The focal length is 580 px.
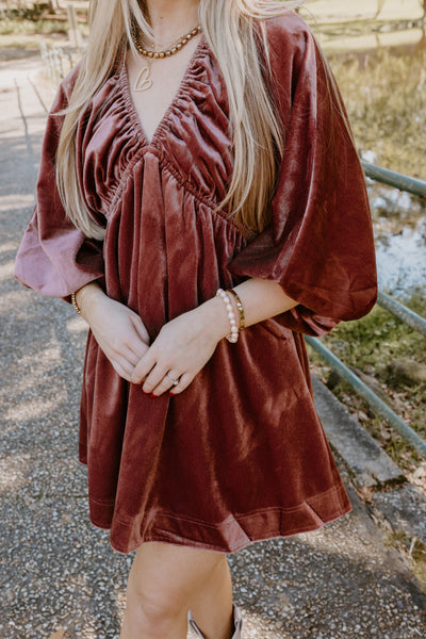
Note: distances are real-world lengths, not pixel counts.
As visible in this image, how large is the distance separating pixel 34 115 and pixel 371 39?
13930mm

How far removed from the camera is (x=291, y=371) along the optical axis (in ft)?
4.28

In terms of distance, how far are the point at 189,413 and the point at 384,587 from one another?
105cm

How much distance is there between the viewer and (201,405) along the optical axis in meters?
1.25

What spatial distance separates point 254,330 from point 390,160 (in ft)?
21.7

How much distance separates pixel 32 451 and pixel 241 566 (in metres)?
1.09

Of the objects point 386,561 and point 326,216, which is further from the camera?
point 386,561

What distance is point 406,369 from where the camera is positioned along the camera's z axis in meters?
3.47

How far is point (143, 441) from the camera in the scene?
1229 millimetres

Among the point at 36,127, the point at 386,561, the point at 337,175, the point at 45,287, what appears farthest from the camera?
the point at 36,127

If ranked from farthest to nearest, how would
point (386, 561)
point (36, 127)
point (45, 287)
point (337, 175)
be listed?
point (36, 127) > point (386, 561) > point (45, 287) > point (337, 175)

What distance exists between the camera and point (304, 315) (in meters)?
1.28

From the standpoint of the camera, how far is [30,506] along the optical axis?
225 centimetres

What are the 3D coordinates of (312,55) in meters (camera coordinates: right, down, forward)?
(0.20, -0.52, 1.14)

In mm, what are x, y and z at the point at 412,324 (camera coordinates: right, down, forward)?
(688, 17, 2008)

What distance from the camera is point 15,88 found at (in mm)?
13594

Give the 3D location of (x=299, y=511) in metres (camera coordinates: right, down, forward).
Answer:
(0.20, 0.44, 1.34)

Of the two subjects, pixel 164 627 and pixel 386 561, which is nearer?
pixel 164 627

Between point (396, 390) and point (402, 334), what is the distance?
2.44ft

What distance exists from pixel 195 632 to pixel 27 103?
1152 centimetres

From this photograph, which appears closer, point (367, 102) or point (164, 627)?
point (164, 627)

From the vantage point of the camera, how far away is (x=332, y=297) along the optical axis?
3.98 ft

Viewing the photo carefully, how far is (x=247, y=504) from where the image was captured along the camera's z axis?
1324 mm
